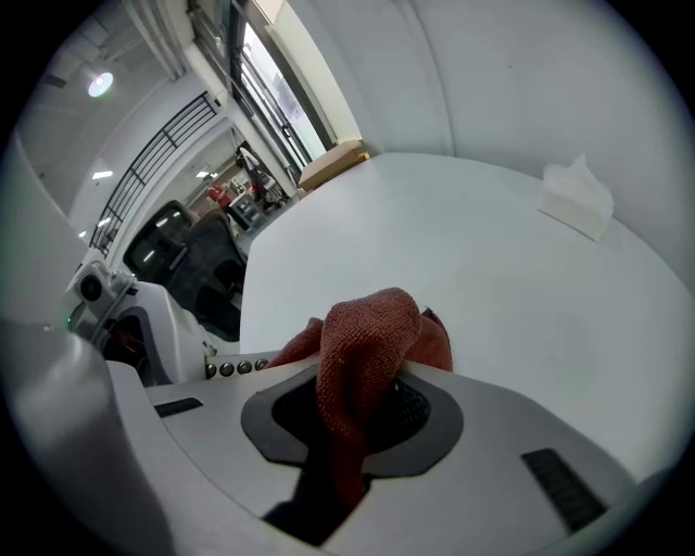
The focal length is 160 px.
Q1. Locate the limp cloth with one point. Answer in JSON.
A1. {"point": [364, 338]}

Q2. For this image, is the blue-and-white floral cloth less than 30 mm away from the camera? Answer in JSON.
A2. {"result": null}

